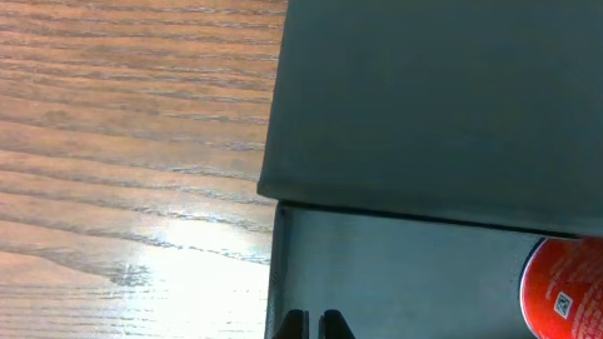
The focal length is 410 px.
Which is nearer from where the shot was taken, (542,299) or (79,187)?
(542,299)

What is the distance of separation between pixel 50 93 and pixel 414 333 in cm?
19.4

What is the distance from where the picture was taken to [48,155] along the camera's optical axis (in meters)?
0.183

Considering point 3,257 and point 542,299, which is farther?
point 3,257

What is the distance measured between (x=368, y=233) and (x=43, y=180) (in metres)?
0.148

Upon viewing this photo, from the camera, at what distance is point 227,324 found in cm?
19.0

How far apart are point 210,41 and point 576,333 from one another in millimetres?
177

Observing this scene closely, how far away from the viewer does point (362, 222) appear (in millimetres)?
179

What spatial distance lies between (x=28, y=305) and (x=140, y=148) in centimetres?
9.7

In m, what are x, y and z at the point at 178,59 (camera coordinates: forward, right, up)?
(0.174, -0.052, 0.046)

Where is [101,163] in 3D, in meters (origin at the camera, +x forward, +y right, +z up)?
(0.182, -0.088, 0.003)

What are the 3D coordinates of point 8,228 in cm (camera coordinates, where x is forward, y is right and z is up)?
(18.8, -13.5, -2.7)

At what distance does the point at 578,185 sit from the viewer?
99 mm

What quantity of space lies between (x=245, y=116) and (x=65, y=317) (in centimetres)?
13.0

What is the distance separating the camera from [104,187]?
0.184 metres

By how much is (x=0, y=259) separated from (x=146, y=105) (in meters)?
0.103

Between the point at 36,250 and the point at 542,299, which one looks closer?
the point at 542,299

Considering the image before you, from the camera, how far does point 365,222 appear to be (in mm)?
179

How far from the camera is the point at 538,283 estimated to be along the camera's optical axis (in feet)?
0.531

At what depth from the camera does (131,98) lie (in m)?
0.178

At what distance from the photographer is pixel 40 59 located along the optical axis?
0.581 ft
